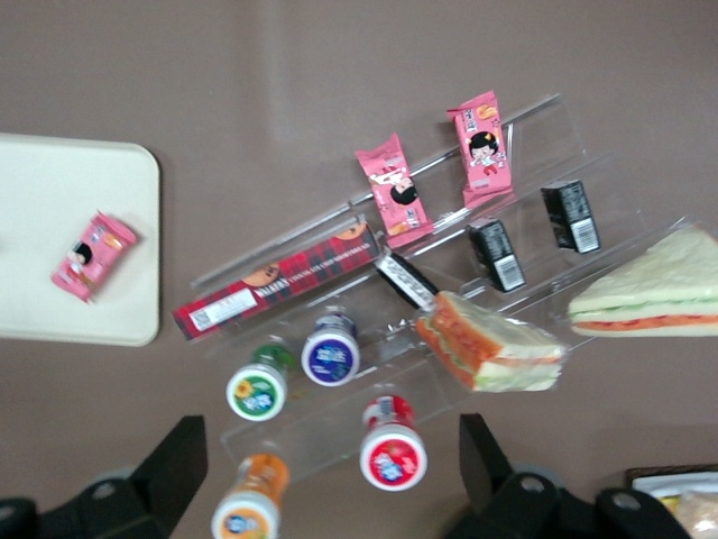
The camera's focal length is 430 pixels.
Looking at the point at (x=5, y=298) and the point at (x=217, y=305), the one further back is the point at (x=5, y=298).
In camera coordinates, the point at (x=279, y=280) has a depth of 19 inches.
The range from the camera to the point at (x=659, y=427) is 24 inches.
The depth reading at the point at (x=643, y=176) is 22 inches.
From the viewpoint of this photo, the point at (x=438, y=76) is 21 inches away.
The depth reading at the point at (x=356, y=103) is 22 inches.
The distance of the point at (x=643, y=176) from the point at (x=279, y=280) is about 19 inches.
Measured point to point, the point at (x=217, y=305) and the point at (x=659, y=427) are 25 inches apart.
